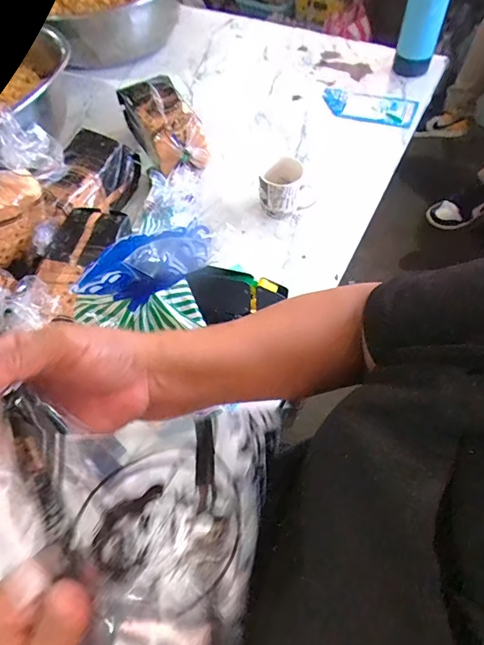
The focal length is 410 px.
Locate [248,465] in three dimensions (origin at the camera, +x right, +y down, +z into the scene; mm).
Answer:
(4, 85, 240)

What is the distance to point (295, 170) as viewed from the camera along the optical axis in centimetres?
79.0

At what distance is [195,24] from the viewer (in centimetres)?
118.5

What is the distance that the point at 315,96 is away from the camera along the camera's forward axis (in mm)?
1024

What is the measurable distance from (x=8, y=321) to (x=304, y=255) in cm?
50.4

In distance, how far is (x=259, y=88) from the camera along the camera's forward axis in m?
1.066

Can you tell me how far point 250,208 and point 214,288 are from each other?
0.283 meters

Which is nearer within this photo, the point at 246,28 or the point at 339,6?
the point at 246,28

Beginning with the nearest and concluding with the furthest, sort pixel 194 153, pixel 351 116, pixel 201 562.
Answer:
pixel 201 562, pixel 194 153, pixel 351 116

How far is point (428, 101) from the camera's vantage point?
1.079m

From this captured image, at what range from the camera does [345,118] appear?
38.89 inches

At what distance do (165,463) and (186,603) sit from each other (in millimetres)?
70

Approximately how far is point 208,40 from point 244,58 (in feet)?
0.378

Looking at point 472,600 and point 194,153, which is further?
point 194,153

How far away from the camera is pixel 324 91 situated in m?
1.015

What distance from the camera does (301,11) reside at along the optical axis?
200.0cm

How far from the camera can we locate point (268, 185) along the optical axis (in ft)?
2.466

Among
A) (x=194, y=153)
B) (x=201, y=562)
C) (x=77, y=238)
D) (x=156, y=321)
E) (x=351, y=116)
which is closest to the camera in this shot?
(x=201, y=562)

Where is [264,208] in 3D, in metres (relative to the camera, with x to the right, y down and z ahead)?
(0.044, -0.227, 0.814)

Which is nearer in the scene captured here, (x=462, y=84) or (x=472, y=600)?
(x=472, y=600)

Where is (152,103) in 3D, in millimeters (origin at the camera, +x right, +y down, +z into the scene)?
(-185, -450, 838)

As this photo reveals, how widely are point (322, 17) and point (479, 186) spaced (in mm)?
1070

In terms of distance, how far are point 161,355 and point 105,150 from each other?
637mm
